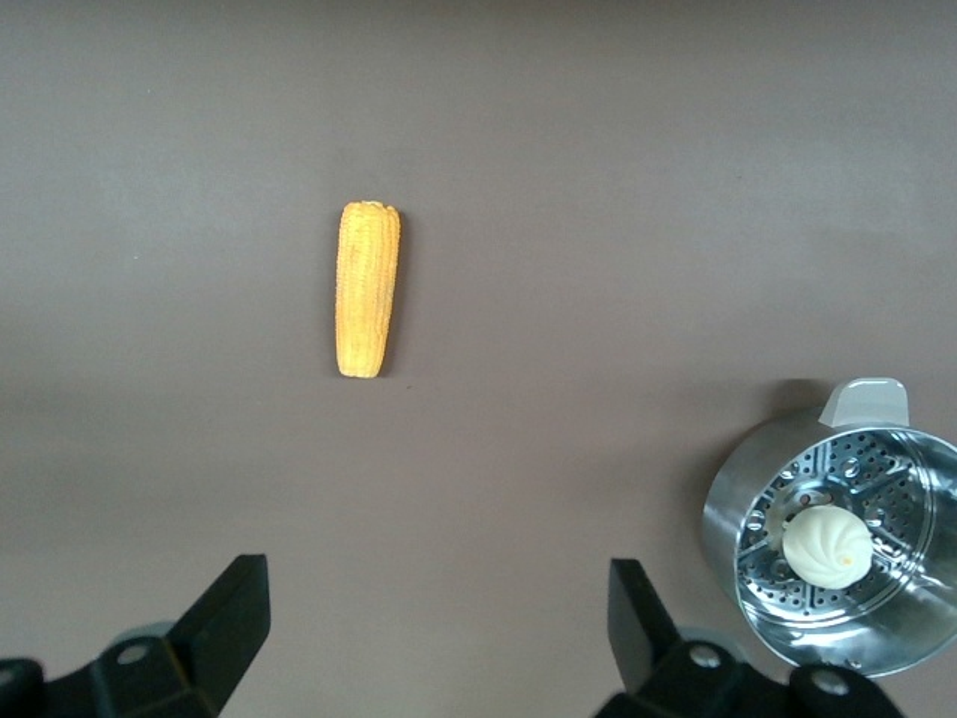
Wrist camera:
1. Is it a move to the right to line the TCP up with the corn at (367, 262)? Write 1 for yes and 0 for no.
0
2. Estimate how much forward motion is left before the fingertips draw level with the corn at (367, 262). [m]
0.348
